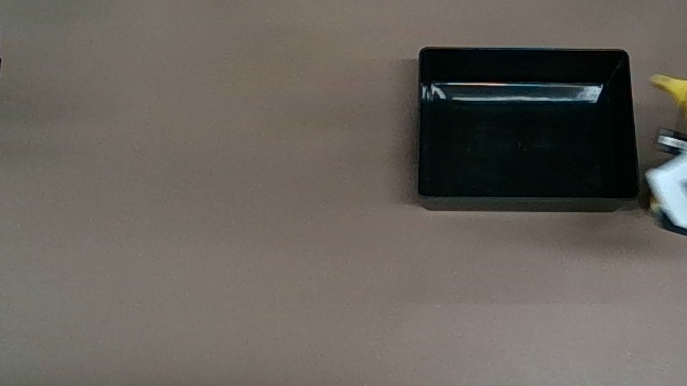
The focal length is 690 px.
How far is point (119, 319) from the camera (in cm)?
103.2
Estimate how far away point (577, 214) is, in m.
1.088
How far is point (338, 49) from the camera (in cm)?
118.1
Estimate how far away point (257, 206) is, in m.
1.090
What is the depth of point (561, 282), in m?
1.052
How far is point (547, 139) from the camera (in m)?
1.124
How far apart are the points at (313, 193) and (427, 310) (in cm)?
25.7
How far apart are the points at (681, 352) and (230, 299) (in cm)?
67.4
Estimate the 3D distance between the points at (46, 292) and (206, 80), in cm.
40.9
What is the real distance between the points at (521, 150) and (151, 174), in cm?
59.4
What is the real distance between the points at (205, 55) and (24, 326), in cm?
50.2
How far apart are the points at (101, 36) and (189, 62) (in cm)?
16.5
